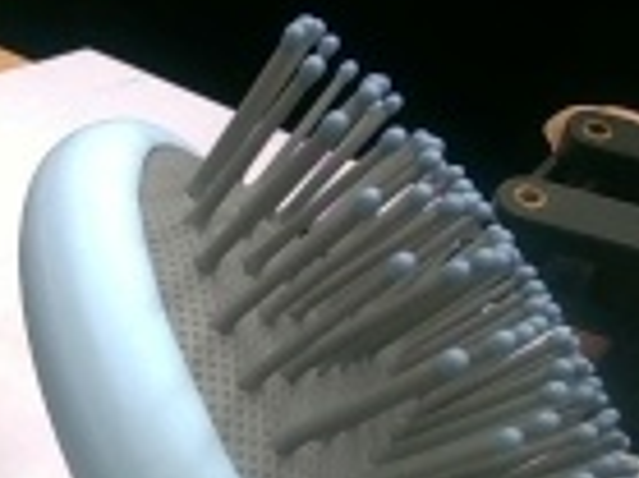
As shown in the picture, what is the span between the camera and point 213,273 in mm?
85

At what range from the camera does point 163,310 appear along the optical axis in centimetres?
7.9

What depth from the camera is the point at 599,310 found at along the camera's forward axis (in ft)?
0.489

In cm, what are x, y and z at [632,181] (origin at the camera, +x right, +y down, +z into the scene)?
(4.9, -0.9, 16.7)

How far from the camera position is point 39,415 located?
1.019ft

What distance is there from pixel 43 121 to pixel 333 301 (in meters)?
0.464

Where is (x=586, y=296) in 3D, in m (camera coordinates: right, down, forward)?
(0.037, 0.009, 0.148)

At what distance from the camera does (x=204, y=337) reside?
81mm

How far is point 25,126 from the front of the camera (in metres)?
0.513

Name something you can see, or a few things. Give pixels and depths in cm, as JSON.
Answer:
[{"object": "hairbrush", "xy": [131, 438], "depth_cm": 7.3}]

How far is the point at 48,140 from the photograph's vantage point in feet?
1.657

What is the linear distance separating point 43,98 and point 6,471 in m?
0.313

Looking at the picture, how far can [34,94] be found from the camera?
0.555 m
